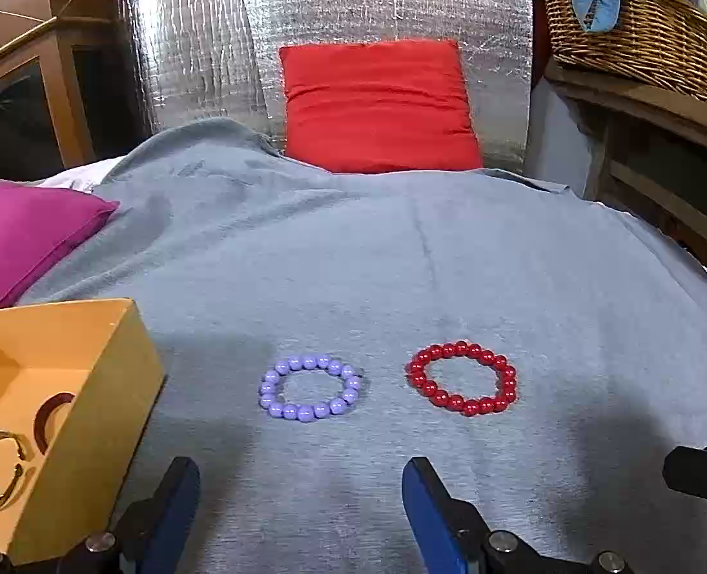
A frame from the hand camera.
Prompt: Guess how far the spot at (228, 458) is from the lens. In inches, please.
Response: 7 inches

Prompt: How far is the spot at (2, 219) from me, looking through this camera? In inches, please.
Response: 12 inches

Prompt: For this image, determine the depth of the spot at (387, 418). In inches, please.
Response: 8 inches

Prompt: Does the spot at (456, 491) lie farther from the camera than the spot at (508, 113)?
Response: no

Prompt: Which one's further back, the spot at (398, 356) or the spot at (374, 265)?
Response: the spot at (374, 265)

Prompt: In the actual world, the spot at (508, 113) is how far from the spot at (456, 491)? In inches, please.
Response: 39 inches

